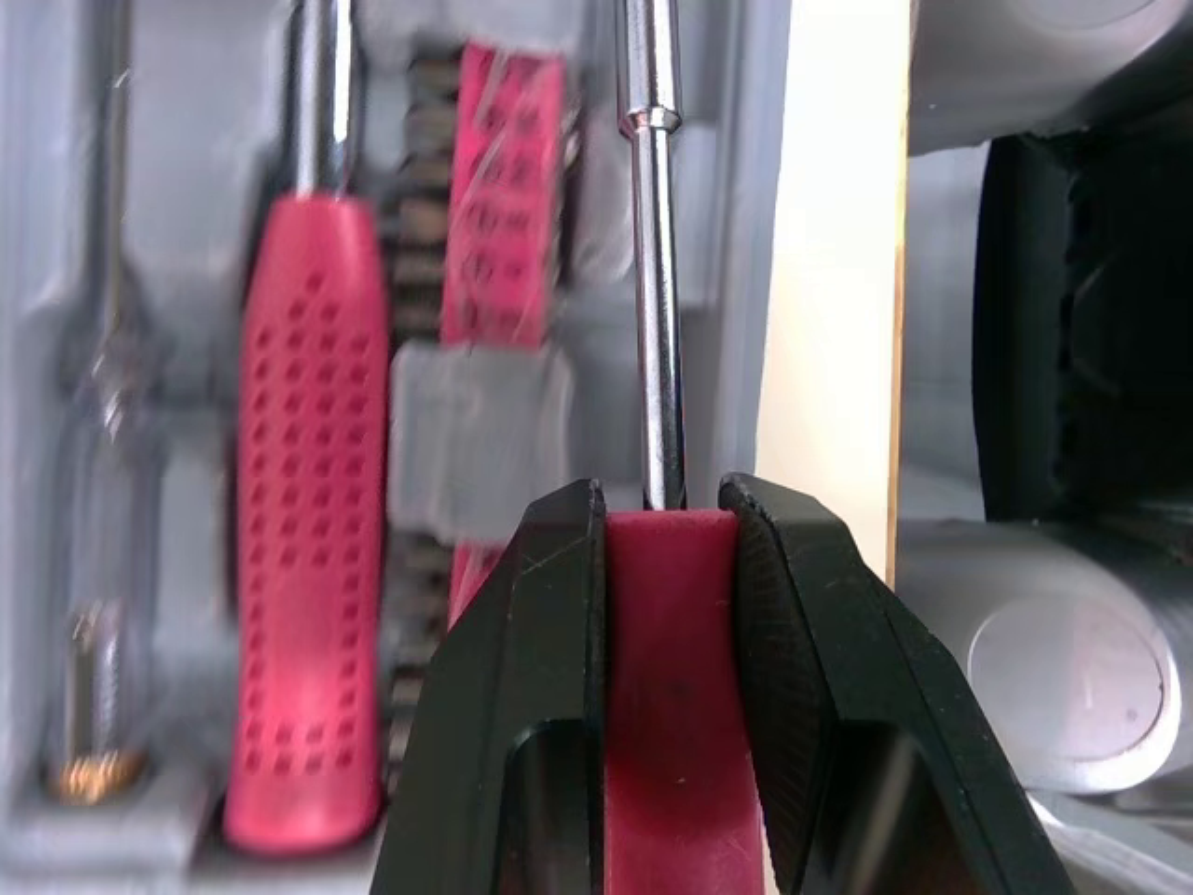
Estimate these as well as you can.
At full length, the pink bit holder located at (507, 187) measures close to 1.8 inches.
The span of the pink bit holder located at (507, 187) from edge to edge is 0.7 inches.
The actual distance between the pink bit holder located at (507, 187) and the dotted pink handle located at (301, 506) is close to 2.4 inches.
